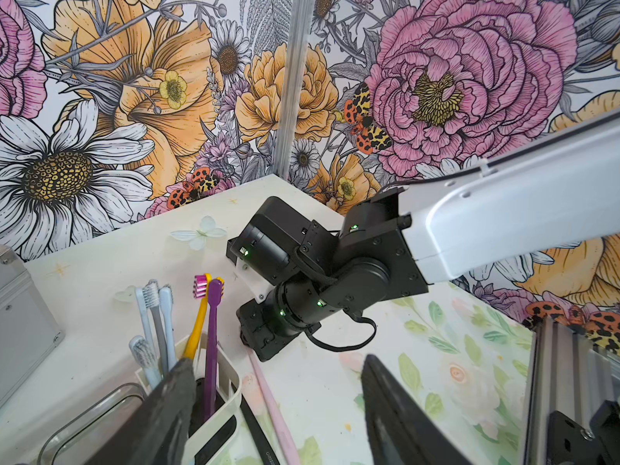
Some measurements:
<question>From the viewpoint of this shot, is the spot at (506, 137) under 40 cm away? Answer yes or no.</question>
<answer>no</answer>
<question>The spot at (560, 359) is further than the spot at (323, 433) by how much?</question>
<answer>17.9 cm</answer>
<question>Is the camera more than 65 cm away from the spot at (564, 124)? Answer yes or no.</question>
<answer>no</answer>
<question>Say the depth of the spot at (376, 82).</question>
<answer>60.9 cm</answer>
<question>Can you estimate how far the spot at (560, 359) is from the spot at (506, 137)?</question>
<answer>37.6 cm</answer>
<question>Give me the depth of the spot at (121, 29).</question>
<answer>38.2 cm</answer>
